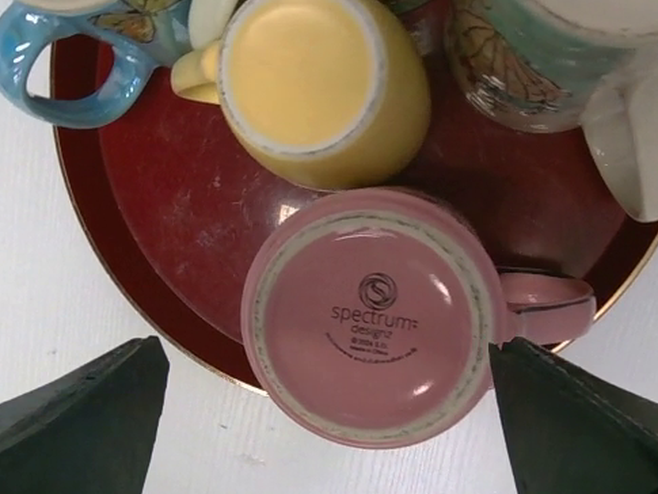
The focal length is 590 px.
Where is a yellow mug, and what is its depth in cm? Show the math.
Location: (312, 76)
Edge pixels: (255, 157), (382, 5)
Apparent size = √((382 - 255)² + (157 - 5)²) = 198 px
Actual size ≈ 6.4 cm
Distance from the camera = focal length · actual size / apparent size = 590 · 6.4 / 198 = 19.1 cm
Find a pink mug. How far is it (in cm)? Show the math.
Location: (380, 300)
Edge pixels: (340, 442), (462, 219)
Apparent size = √((462 - 340)² + (442 - 219)²) = 254 px
Actual size ≈ 8.1 cm
Distance from the camera = focal length · actual size / apparent size = 590 · 8.1 / 254 = 18.8 cm
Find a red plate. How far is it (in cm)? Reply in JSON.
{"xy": [181, 205], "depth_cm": 31.3}
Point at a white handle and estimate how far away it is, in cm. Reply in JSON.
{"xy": [636, 117], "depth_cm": 18.6}
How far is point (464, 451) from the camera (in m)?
0.310
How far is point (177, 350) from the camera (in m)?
0.332
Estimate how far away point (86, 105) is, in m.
0.275
